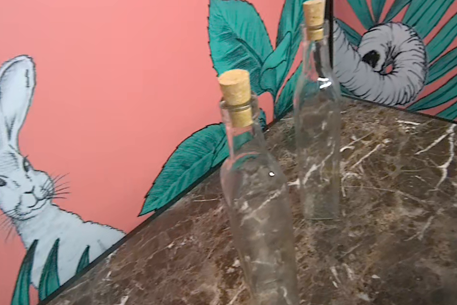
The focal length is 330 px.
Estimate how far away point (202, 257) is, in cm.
46.2
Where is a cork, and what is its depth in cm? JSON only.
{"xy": [313, 7], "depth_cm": 32.8}
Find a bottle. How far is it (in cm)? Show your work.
Location: (255, 190)
Edges: (225, 203), (287, 191)
Size in the image = √((287 − 225)² + (203 − 191)²) = 63 px
Actual size ≈ 5.3 cm
Distance from the camera = focal length × actual size ÷ size in the image = 330 × 5.3 ÷ 63 = 27.8 cm
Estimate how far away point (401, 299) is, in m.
0.37
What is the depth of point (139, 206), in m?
0.56
